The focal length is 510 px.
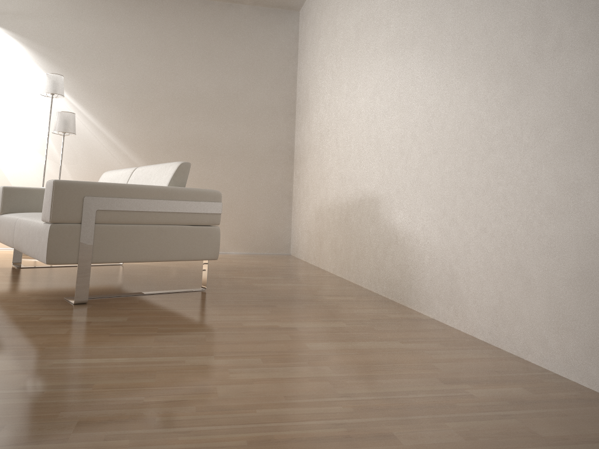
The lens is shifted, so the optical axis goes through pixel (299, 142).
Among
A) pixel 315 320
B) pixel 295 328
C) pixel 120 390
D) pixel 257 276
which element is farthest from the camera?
pixel 257 276

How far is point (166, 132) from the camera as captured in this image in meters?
5.50

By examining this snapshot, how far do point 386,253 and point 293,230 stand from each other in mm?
2644

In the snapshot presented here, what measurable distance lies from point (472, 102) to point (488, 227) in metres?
0.53

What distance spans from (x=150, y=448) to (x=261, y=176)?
184 inches

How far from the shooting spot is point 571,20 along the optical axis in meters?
1.62

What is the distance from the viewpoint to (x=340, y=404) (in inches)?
49.7

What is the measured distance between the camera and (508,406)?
1291 millimetres

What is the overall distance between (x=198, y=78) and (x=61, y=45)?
144 cm

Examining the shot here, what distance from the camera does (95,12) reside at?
5.50 m

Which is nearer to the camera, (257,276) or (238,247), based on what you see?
(257,276)

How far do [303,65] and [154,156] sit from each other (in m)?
1.88

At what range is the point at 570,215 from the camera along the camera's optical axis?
1.57 metres

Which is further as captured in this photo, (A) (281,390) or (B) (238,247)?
(B) (238,247)

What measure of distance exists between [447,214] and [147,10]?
4427 mm

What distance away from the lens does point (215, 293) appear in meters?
2.87

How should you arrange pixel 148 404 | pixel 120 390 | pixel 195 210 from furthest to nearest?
1. pixel 195 210
2. pixel 120 390
3. pixel 148 404

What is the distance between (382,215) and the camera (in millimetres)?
3066

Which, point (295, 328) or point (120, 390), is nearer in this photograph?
point (120, 390)

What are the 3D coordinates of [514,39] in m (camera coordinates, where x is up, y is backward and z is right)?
(0.38, -1.91, 0.80)

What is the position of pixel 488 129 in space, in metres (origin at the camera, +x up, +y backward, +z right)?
(0.05, -2.03, 0.75)

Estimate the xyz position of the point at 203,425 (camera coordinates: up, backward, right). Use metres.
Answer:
(-0.61, -1.11, -0.21)

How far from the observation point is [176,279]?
3351 millimetres
